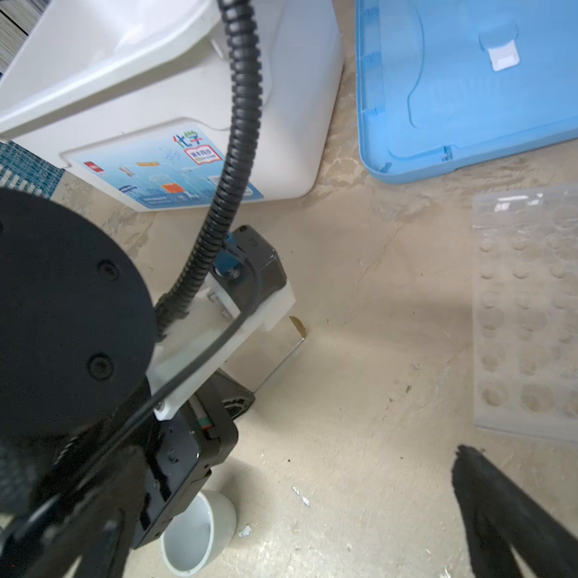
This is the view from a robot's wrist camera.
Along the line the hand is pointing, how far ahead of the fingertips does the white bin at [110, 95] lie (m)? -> 0.200 meters forward.
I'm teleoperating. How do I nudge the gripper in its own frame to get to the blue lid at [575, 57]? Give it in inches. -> Shift 8.3 inches right, 4.8 inches up and 8.9 inches forward.
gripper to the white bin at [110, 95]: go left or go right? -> Easy: left.
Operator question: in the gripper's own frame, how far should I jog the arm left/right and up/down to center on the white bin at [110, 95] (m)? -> Move 0.130 meters left and 0.096 meters up.
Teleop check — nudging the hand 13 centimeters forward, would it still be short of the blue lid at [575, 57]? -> yes
